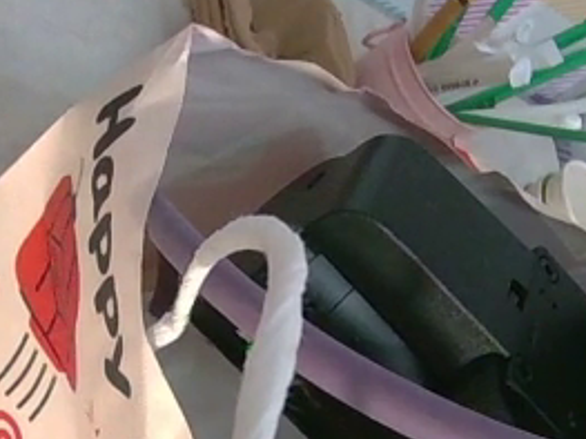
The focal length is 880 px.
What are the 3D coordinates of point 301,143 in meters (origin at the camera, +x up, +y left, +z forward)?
(0.020, -0.002, 0.234)

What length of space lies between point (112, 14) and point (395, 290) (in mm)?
431

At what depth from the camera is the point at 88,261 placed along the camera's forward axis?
0.176m

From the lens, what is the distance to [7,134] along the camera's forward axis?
1.544 ft

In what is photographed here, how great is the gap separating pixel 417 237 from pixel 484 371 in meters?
0.033

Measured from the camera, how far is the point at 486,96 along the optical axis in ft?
1.838

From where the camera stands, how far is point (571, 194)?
0.591 meters

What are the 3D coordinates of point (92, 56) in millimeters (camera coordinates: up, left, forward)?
(102, 126, 546)

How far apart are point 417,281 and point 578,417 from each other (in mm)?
49

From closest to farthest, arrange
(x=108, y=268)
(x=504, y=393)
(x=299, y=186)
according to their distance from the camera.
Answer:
(x=108, y=268), (x=504, y=393), (x=299, y=186)

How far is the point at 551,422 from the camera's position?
0.194 metres

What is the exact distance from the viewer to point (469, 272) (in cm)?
20.2

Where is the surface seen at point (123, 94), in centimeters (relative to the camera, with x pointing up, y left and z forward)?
(2.6, 3.5, 18.1)

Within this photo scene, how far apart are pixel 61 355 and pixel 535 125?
0.441 metres

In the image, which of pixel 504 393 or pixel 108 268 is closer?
pixel 108 268

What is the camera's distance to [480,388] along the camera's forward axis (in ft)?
0.642

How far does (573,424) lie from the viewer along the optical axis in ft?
0.654

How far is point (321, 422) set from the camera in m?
0.214

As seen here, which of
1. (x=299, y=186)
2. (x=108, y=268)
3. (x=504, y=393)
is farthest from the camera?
(x=299, y=186)

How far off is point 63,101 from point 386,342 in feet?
1.182

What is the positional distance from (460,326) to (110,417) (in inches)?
3.10
